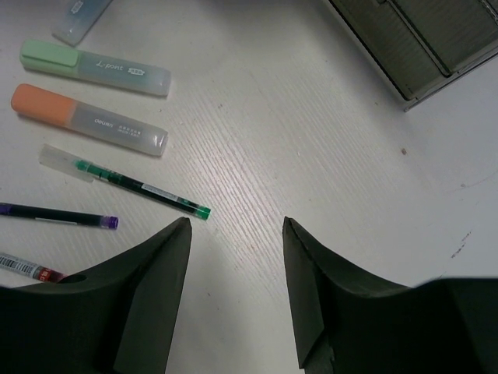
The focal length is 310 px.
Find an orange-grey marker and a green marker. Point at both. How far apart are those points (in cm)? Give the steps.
Orange-grey marker: pixel (85, 118), depth: about 23.9 cm
Green marker: pixel (93, 66), depth: about 24.8 cm
Difference in the image plane: about 4.5 cm
Depth difference = 24.8 - 23.9 = 0.9 cm
Distance = sqrt(difference in the image plane^2 + depth difference^2) = sqrt(4.5^2 + 0.9^2) = 4.6 cm
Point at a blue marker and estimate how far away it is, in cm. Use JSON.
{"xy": [78, 17], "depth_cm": 25.5}
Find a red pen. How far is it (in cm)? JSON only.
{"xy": [27, 267], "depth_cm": 22.0}
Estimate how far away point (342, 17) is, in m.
0.309
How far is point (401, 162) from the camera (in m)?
0.302
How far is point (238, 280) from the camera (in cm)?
25.5
